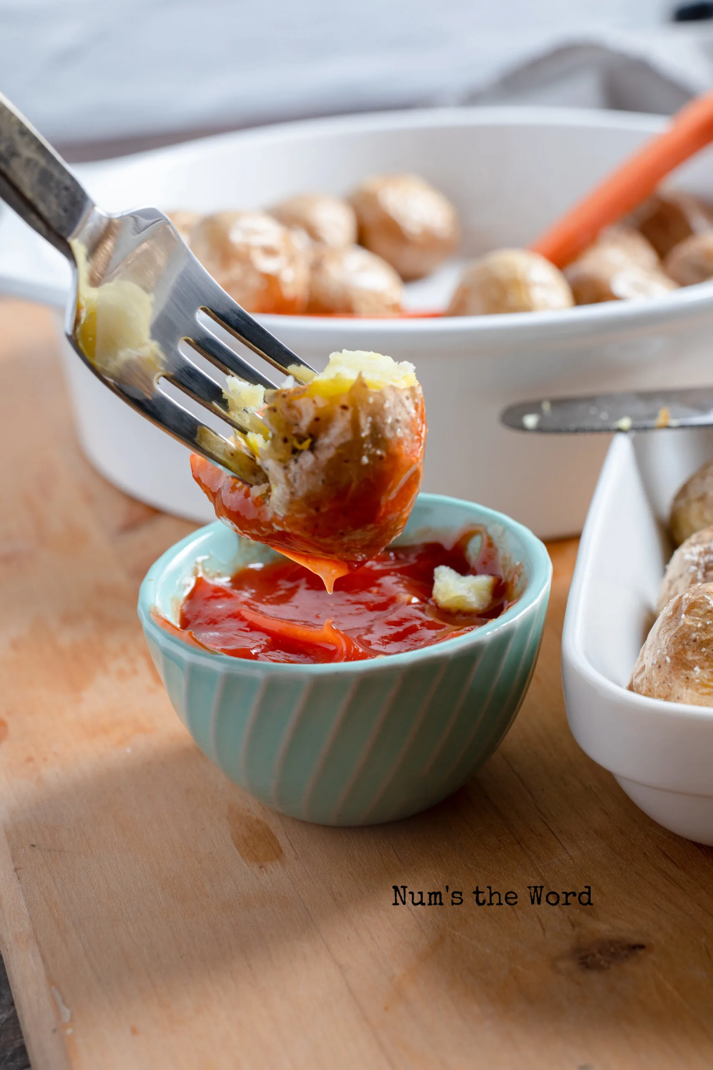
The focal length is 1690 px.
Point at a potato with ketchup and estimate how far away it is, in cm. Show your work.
Position in the image: (326, 463)
Endpoints: (253, 538), (412, 365)
Apparent span = √((412 − 253)² + (538 − 365)²) = 235 px
Actual span ≈ 4.3 cm
Distance from the camera = focal length × actual span ÷ apparent span = 1690 × 4.3 ÷ 235 = 30.9 cm
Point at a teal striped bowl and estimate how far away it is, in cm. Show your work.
Position in the image: (354, 703)
Endpoints: (174, 703), (530, 674)
Apparent span = √((530 − 174)² + (703 − 674)²) = 357 px
Actual span ≈ 6.9 cm
Distance from the camera = focal length × actual span ÷ apparent span = 1690 × 6.9 ÷ 357 = 32.7 cm
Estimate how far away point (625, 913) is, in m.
0.323
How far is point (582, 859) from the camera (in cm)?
33.6
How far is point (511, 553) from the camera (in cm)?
35.2
